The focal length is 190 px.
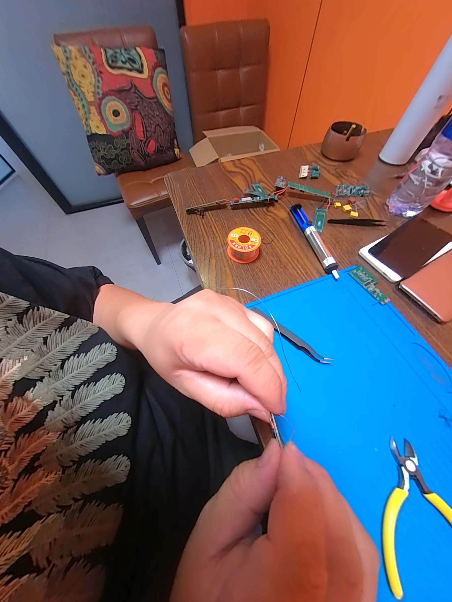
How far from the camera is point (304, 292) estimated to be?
30.0 centimetres

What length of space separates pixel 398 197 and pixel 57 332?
0.58 m

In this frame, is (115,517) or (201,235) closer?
(115,517)

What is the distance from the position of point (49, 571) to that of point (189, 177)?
0.57 meters

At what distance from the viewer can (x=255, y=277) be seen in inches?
12.44

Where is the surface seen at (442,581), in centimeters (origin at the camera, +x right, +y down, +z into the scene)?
(17.9, 23.3, 16.1)

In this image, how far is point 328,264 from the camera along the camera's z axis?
0.31 metres

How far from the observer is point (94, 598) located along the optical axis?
0.528 feet

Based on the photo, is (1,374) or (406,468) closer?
(1,374)

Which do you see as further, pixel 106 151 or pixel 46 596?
pixel 106 151

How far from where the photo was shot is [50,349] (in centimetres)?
21.0

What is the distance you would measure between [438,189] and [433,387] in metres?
0.32

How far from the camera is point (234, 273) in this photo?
1.050 feet

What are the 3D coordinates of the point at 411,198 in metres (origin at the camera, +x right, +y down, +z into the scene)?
(0.334, -0.185, 0.352)

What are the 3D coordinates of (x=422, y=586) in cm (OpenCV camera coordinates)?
(16.2, 23.4, 16.0)

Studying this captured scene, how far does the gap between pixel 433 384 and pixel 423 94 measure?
54.7 cm

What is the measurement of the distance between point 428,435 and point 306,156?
1.962ft

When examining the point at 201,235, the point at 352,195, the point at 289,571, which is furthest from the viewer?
the point at 352,195

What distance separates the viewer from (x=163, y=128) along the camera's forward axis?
36.43 inches

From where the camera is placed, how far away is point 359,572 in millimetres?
81

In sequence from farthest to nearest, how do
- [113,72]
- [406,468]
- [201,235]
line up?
[113,72] → [201,235] → [406,468]

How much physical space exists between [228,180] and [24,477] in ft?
1.75

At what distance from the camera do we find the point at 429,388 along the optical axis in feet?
0.76
